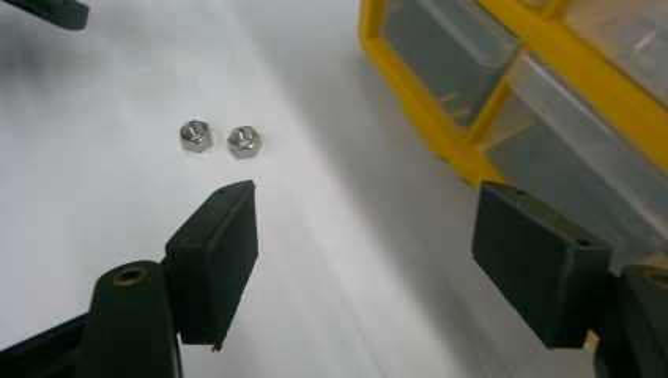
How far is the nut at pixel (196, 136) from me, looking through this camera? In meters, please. 0.262 m
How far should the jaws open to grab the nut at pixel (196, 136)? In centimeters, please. 2.2 cm
